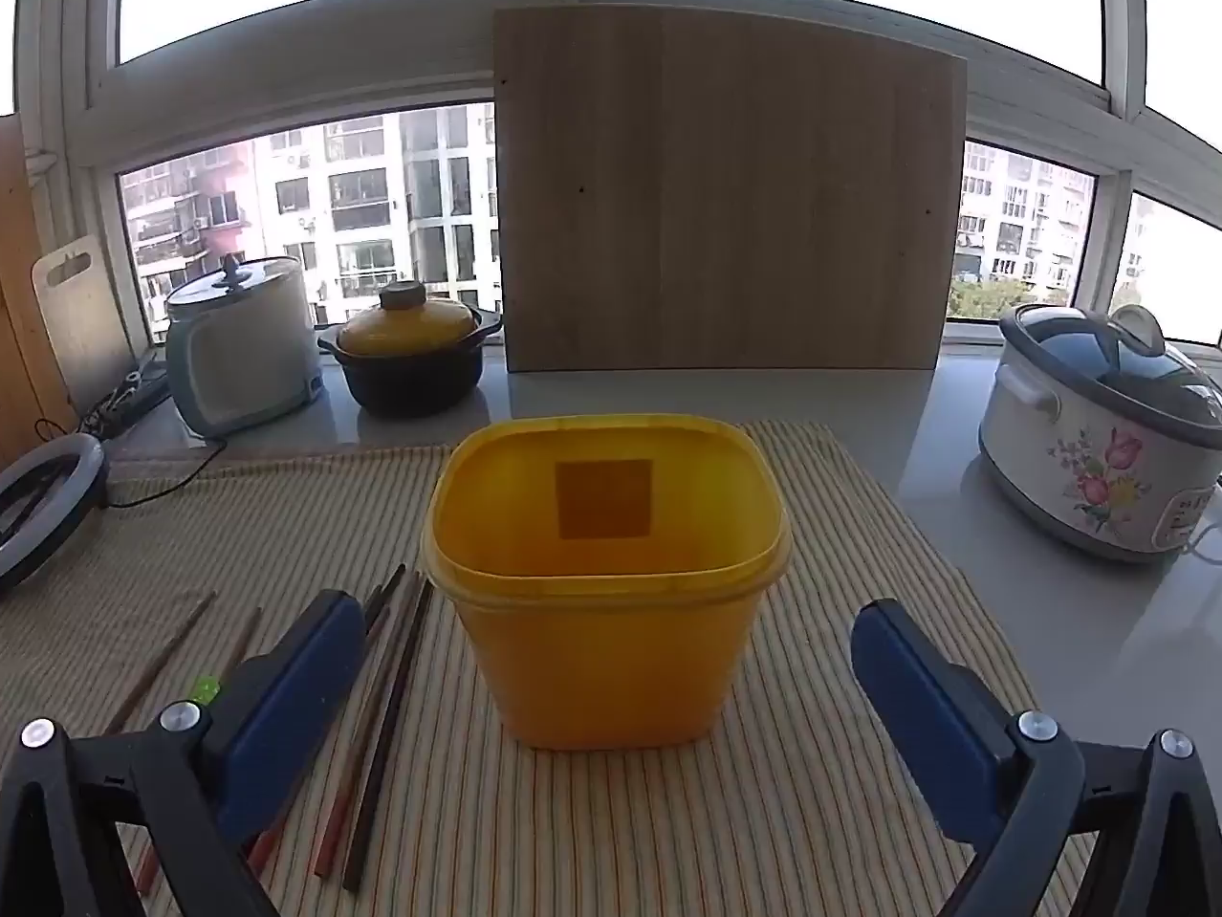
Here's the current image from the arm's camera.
**Question:** After a horizontal flip of this frame, like a selfie preview, where would the yellow lid appear: left or right?
**Answer:** Right.

**Question:** If the camera turned away from the yellow lid by mistake, from which edge of the view would the yellow lid leave, left or right?
**Answer:** Left.

